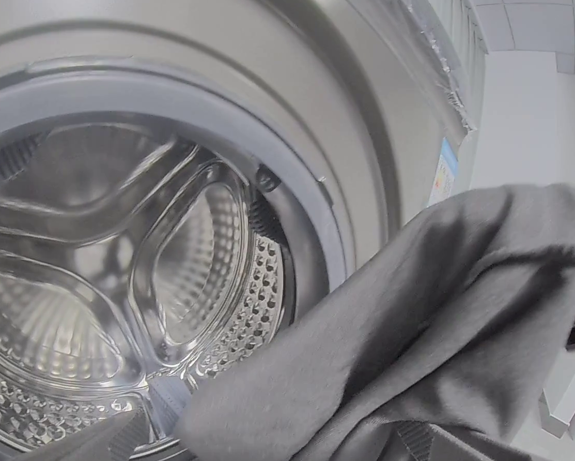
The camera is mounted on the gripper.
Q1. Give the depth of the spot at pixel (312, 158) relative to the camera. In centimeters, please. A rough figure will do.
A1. 16

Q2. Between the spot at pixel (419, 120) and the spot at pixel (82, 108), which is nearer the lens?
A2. spot at pixel (82, 108)

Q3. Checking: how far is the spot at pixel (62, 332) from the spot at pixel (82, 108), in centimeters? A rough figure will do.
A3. 39

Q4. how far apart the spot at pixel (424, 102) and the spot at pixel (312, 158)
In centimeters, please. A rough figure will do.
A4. 14

